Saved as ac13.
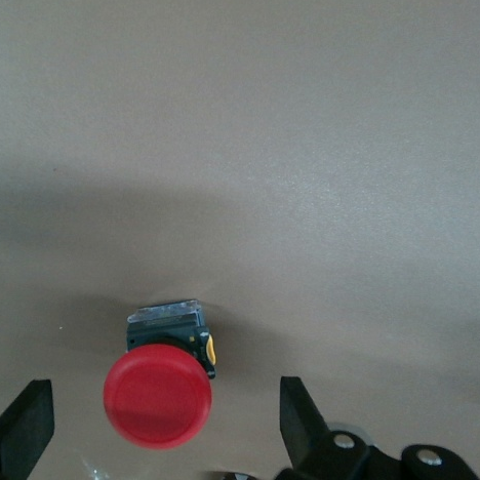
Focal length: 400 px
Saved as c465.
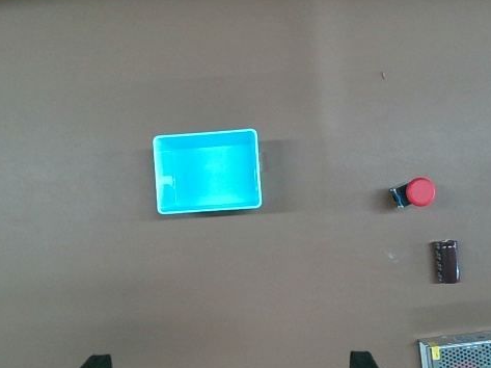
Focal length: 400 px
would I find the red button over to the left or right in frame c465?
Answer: right
